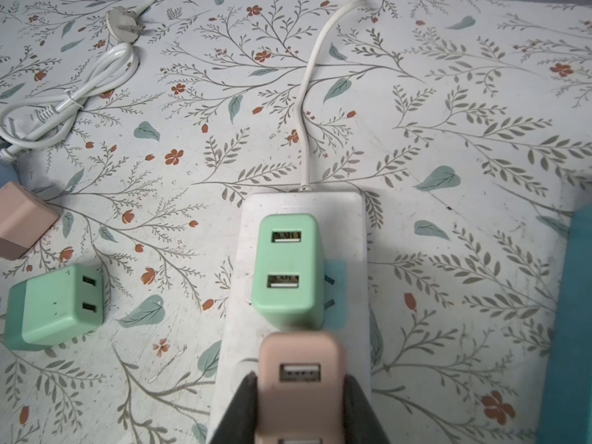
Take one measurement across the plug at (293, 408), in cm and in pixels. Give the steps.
True span: about 2.4 cm
Edge pixels: (257, 408), (342, 408)
Span in the image = 342 - 257 = 85 px
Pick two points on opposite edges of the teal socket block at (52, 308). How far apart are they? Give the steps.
True span: about 4.3 cm
Edge pixels: (40, 275), (64, 341)
Span in the image = sqrt((64 - 40)^2 + (341 - 275)^2) = 70 px
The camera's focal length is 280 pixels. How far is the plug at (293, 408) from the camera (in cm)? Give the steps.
Distance from the camera = focal length * true span / span in the image = 280 * 2.4 / 85 = 7.9 cm
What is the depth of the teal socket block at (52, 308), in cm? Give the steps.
Distance from the camera = focal length * true span / span in the image = 280 * 4.3 / 70 = 17.2 cm
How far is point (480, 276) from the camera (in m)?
0.171
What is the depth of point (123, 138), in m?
0.260
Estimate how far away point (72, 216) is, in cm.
23.3
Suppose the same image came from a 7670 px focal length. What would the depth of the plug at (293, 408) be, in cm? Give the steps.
Distance from the camera = focal length * true span / span in the image = 7670 * 2.4 / 85 = 216.6 cm
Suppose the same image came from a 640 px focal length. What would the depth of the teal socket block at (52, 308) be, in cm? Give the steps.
Distance from the camera = focal length * true span / span in the image = 640 * 4.3 / 70 = 39.3 cm
